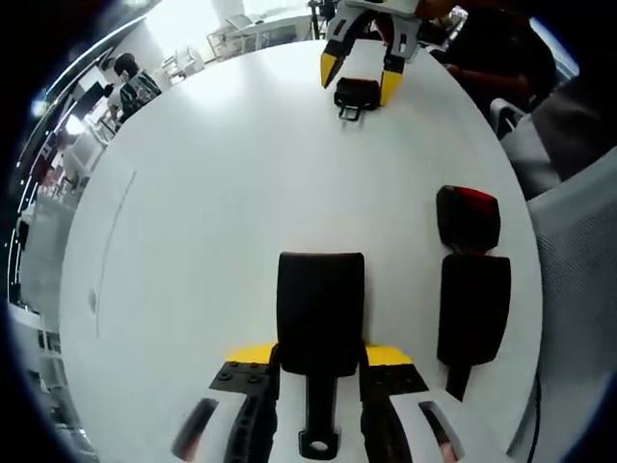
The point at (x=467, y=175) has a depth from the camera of 0.159 m.
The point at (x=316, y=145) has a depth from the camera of 0.191 m.
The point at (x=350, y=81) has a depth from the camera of 0.179 m.
